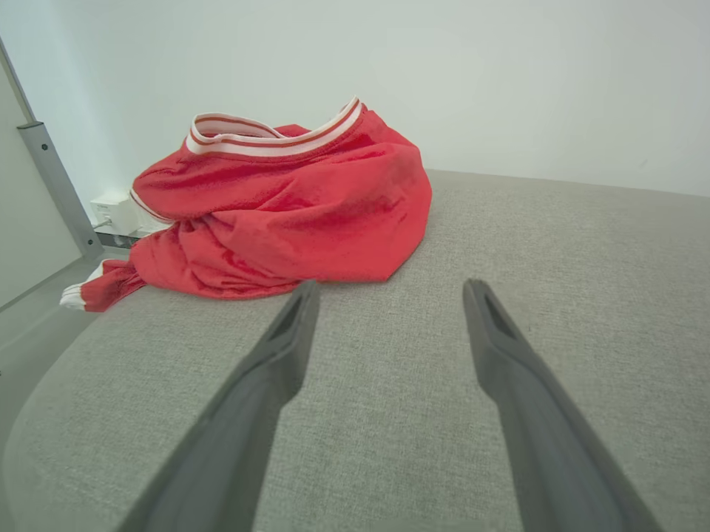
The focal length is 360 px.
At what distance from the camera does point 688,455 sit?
16.8 centimetres

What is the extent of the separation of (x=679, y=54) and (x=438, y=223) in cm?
51.2

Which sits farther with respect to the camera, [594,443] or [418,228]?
[418,228]

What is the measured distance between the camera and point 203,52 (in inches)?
28.87

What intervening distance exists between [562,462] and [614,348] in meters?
0.213

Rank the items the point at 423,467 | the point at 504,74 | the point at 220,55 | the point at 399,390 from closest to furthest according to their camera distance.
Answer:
the point at 423,467
the point at 399,390
the point at 504,74
the point at 220,55

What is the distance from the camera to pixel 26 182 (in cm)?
78.9

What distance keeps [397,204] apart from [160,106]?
73.6cm

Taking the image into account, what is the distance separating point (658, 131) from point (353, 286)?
61.5 centimetres

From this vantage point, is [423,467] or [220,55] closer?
[423,467]

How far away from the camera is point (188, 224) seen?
1.044 feet

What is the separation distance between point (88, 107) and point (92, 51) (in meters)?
0.133

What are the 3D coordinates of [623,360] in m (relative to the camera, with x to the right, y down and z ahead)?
(0.172, 0.061, 0.211)

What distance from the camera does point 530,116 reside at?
1.983 ft

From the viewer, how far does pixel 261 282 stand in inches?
11.32

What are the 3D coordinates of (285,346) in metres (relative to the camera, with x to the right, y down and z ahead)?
(-0.016, 0.020, 0.088)

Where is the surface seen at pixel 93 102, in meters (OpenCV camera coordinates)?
(-0.596, -0.375, 0.872)

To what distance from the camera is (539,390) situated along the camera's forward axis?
6.8 centimetres

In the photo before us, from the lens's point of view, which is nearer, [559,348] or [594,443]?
[594,443]

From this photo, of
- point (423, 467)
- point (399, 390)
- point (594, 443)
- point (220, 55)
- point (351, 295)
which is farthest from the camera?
point (220, 55)

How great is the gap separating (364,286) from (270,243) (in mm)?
79

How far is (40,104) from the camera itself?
0.799m

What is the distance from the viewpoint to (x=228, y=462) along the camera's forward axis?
0.211 ft
